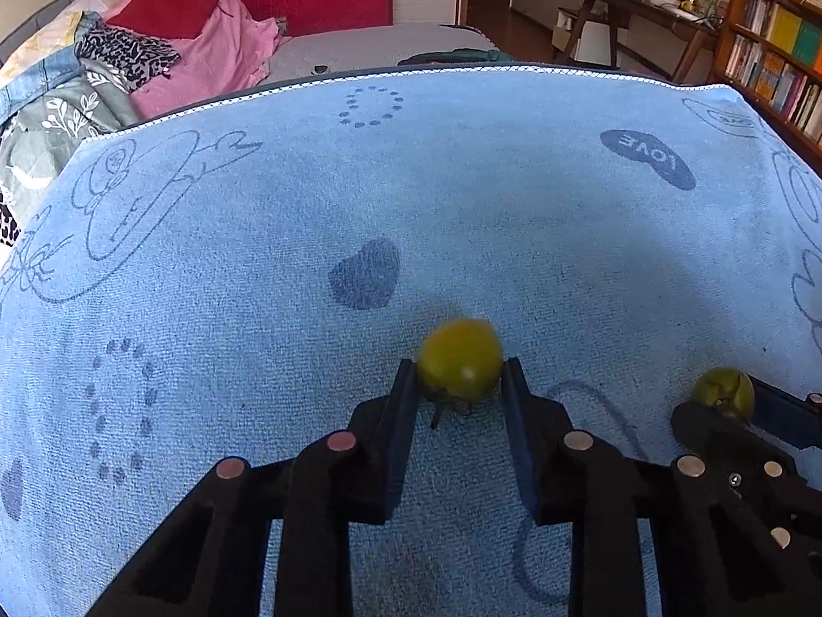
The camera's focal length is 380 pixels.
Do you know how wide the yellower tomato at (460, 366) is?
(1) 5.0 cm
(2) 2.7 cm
(2) 2.7 cm

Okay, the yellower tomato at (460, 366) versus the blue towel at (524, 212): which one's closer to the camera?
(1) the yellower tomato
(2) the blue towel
(1) the yellower tomato

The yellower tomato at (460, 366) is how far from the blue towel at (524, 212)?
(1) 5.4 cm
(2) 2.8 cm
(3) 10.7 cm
(3) 10.7 cm

